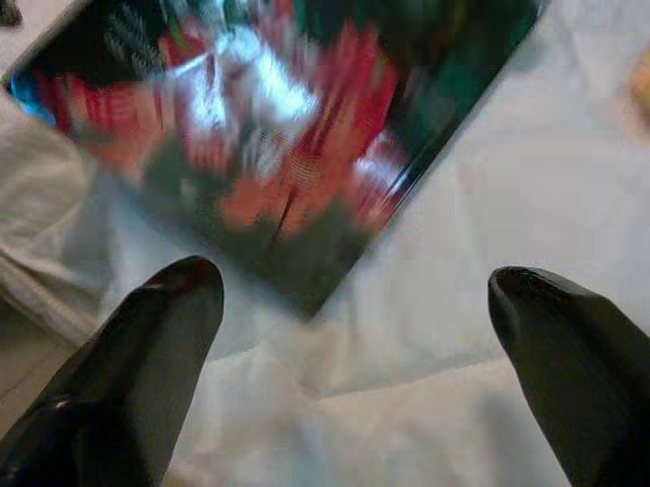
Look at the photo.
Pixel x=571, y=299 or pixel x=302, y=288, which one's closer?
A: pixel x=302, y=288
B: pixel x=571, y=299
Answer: B
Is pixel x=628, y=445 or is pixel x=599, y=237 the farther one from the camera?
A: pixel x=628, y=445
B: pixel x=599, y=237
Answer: B
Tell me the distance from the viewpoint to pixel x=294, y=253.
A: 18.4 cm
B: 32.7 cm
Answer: A
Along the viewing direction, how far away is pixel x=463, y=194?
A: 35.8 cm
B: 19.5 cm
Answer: B
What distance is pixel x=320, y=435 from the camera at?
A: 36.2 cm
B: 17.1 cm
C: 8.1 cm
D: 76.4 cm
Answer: B
